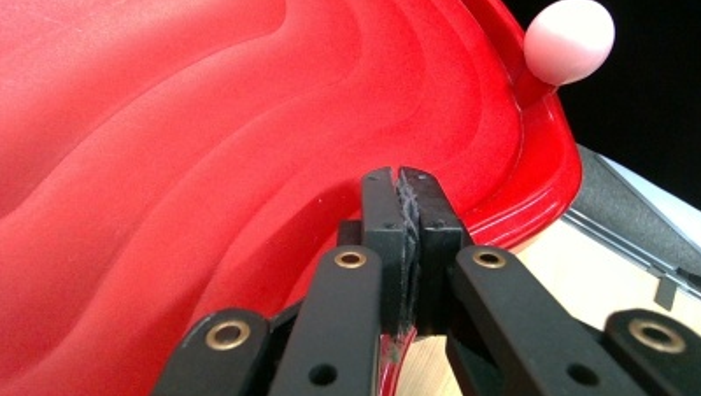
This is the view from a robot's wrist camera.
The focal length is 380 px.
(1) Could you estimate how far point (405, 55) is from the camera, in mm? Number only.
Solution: 141
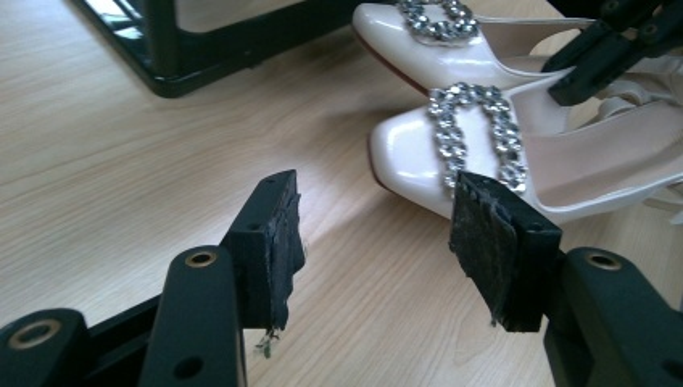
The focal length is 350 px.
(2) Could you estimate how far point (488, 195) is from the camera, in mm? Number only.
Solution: 88
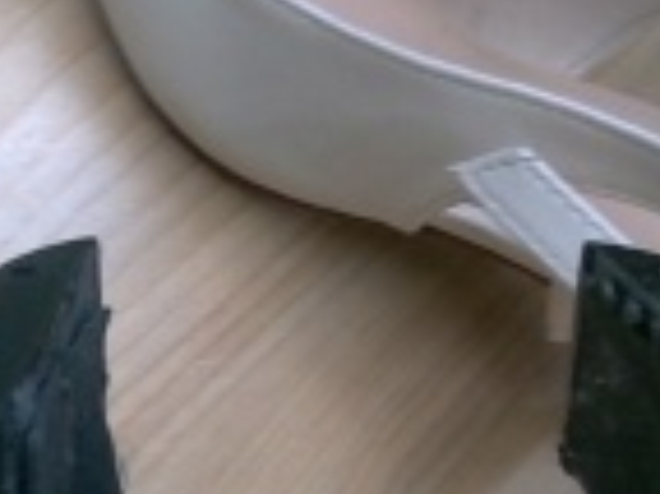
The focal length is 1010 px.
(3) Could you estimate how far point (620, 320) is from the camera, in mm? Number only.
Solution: 96
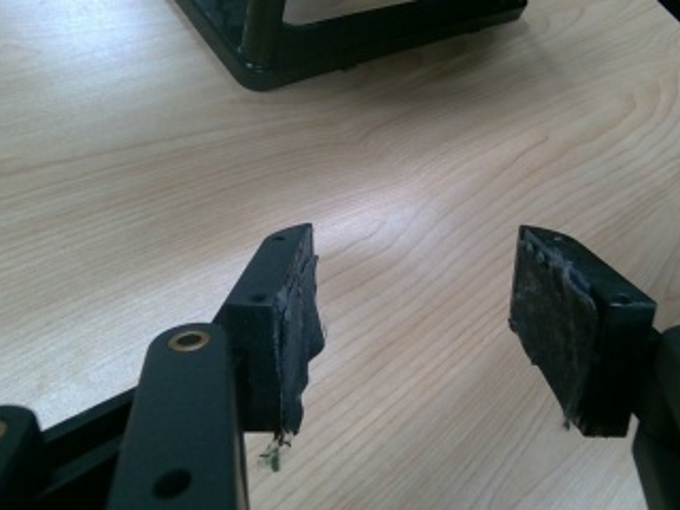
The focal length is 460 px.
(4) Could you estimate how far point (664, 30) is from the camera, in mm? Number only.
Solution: 460
